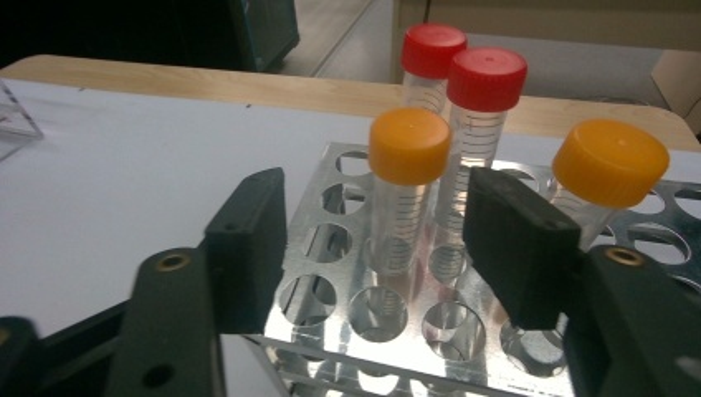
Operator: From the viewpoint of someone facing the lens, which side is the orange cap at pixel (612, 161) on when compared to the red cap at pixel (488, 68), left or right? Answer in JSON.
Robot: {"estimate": "left"}
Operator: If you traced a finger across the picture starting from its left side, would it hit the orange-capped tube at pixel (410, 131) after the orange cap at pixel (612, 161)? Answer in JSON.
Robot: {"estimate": "no"}
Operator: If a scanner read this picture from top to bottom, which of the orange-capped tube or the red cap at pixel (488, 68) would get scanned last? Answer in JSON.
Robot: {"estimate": "the orange-capped tube"}
